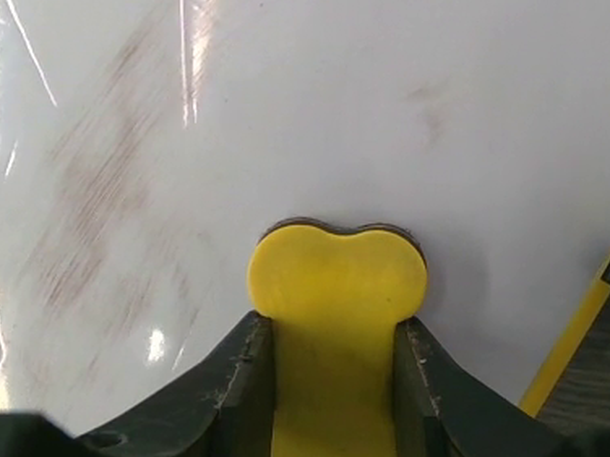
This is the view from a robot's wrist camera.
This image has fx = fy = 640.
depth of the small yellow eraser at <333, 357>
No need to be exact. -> 134 mm
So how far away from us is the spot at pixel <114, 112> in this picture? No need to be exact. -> 153 mm
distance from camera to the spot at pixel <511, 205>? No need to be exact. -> 145 mm
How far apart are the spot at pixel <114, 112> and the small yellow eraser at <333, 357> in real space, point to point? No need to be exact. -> 76 mm
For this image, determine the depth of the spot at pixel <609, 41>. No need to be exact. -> 139 mm
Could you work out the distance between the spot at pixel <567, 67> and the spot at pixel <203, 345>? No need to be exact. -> 107 mm
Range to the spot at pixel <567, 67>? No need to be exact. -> 141 mm
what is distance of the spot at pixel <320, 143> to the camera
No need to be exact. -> 149 mm
